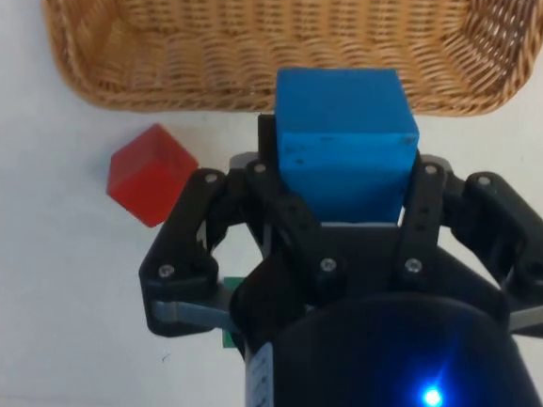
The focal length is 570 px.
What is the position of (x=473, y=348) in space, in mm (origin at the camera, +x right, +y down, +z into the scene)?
(39, 28, 112)

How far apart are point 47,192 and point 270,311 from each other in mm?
389

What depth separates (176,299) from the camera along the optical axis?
5.86 inches

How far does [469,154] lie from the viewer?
493 millimetres

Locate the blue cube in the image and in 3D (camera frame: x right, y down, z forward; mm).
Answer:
(343, 140), at (22, -19, 175)

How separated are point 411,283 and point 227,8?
0.296 metres

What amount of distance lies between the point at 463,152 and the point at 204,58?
0.240 meters

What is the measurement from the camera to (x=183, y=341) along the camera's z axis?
2.033 feet

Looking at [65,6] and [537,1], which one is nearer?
[65,6]

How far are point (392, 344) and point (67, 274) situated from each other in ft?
1.570

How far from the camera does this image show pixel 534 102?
0.465 m

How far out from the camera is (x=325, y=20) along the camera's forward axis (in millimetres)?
395

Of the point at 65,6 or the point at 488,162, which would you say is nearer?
the point at 65,6

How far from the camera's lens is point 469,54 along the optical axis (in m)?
0.402

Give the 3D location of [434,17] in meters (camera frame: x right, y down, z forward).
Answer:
(0.112, -0.128, 0.403)

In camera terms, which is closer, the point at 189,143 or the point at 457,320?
the point at 457,320

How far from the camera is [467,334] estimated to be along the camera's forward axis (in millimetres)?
115

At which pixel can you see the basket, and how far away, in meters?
[93,70], 0.355 meters

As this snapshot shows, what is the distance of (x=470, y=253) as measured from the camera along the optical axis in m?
0.578
